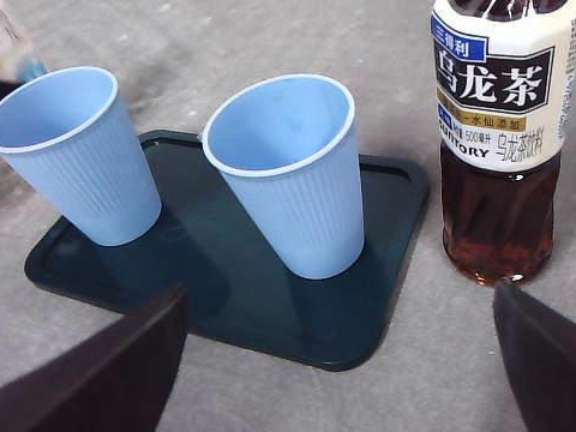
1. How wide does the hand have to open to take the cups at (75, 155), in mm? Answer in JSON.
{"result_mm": 74}
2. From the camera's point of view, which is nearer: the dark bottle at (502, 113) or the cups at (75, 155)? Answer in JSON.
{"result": "dark bottle"}
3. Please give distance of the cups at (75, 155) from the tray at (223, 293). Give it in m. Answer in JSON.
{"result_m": 0.121}
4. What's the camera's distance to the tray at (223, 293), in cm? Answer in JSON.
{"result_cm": 33.9}
